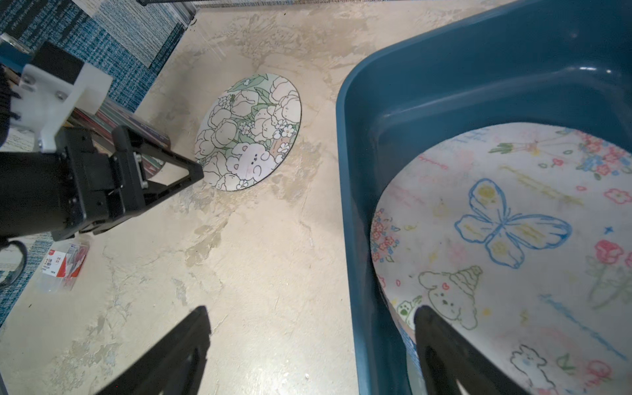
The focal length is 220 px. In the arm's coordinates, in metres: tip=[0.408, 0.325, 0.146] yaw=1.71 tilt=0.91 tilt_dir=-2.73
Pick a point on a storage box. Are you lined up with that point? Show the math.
Storage box: at (445, 68)
Where the gripper would land if lowered vertically: (357, 309)
Error right in the picture: about 0.104 m
Error up in the picture: about 0.197 m
Picture right, in the arm's axes = (cos(yaw), sin(yaw)) = (cos(1.71), sin(1.71)) = (-0.139, 0.990)
Picture up, in the arm's axes = (-sin(yaw), cos(yaw)) = (-0.990, -0.139)
Move = error right * picture right + error up * picture up = 0.104 * (-0.139, 0.990) + 0.197 * (-0.990, -0.139) = (-0.209, 0.076) m
New position = tip + move = (0.408, 0.325) + (-0.209, 0.076) = (0.199, 0.401) m
Length of the move = sqrt((-0.209)^2 + 0.076^2) = 0.222 m
Lined up (within 0.02 m)? 0.222 >= 0.02, so no
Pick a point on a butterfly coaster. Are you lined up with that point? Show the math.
Butterfly coaster: at (512, 222)
Where the gripper would land if lowered vertically: (357, 309)
Error right in the picture: about 0.120 m
Error up in the picture: about 0.056 m
Picture right, in the arm's axes = (cos(yaw), sin(yaw)) = (cos(1.71), sin(1.71)) = (-0.139, 0.990)
Picture up, in the arm's axes = (-sin(yaw), cos(yaw)) = (-0.990, -0.139)
Move = error right * picture right + error up * picture up = 0.120 * (-0.139, 0.990) + 0.056 * (-0.990, -0.139) = (-0.072, 0.111) m
New position = tip + move = (0.408, 0.325) + (-0.072, 0.111) = (0.336, 0.436) m
Length of the move = sqrt((-0.072)^2 + 0.111^2) = 0.132 m
Lined up (within 0.02 m)? 0.132 >= 0.02, so no
